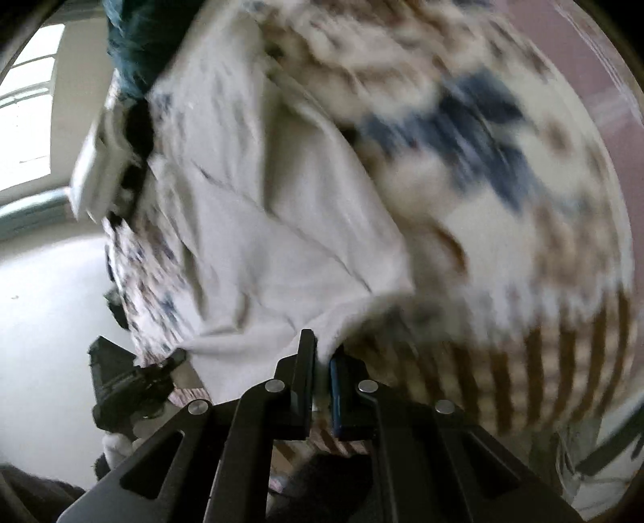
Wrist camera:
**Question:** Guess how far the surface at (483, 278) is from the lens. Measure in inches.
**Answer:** 5.5 inches

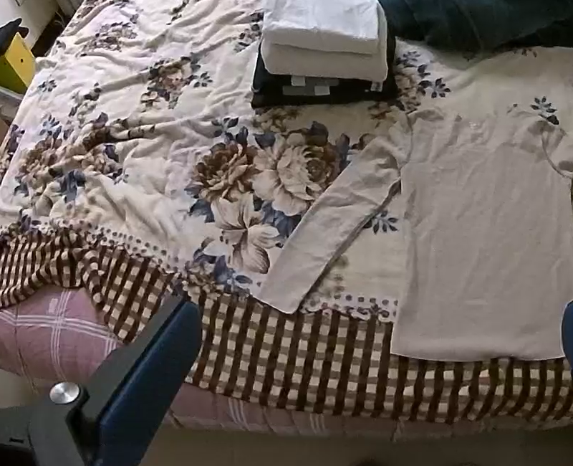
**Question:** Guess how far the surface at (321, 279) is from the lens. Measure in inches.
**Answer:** 28.2 inches

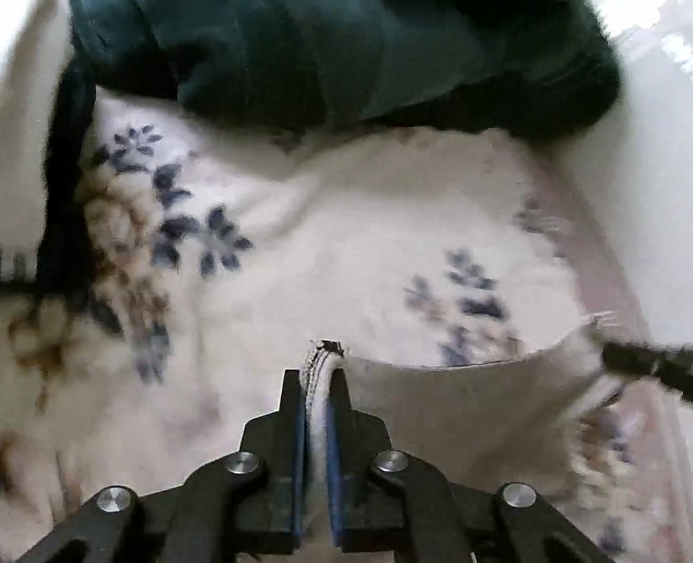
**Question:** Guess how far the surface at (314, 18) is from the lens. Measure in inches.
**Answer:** 12.0 inches

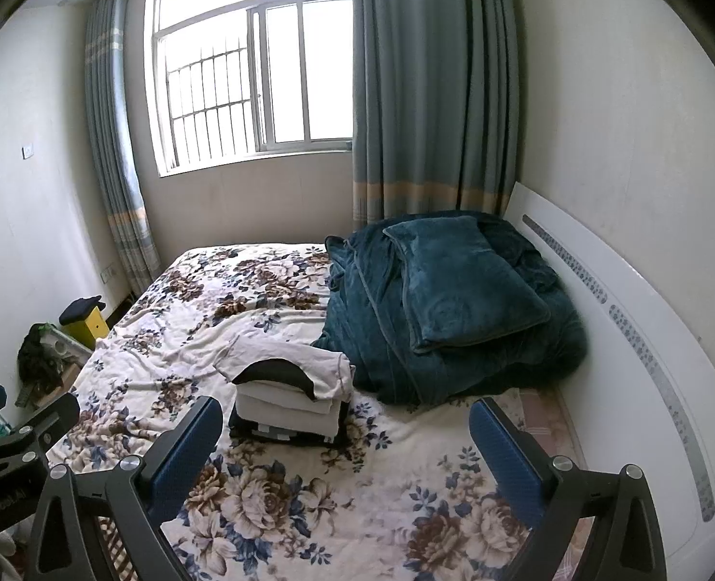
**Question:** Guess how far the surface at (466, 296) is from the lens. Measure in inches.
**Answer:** 30.3 inches

